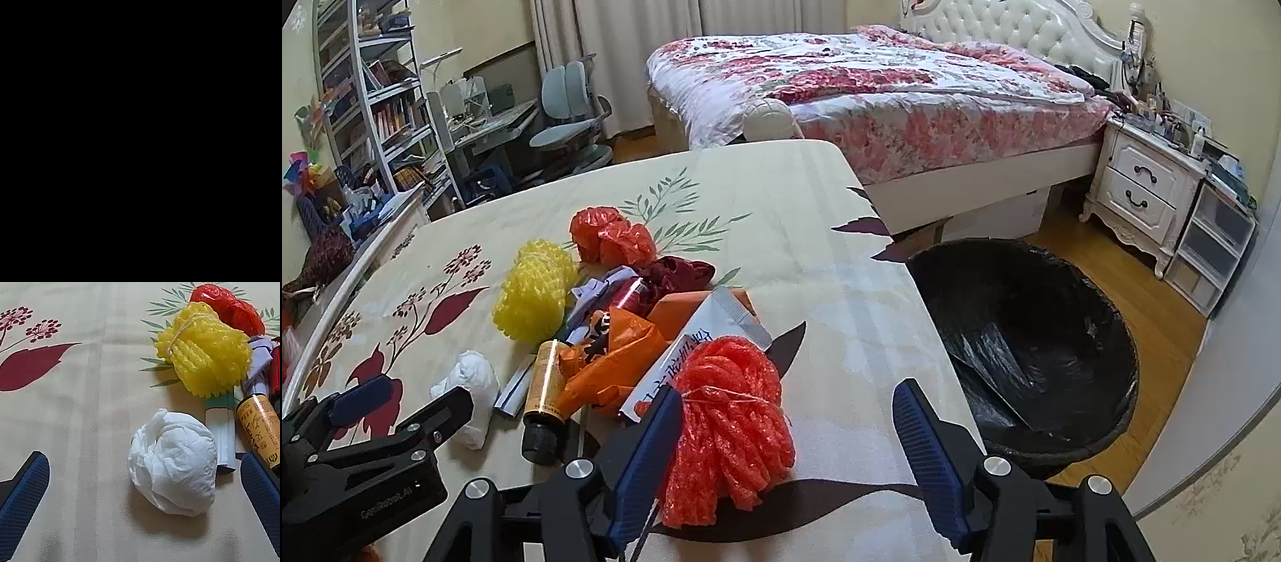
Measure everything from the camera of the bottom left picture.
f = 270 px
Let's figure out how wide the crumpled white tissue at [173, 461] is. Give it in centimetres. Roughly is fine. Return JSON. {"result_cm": 4}
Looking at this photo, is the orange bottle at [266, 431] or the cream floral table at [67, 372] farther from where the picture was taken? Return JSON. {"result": "cream floral table"}
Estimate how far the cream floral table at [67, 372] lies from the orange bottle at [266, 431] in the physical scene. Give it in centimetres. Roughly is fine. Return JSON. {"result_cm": 16}
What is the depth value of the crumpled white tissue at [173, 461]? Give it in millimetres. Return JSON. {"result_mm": 120}
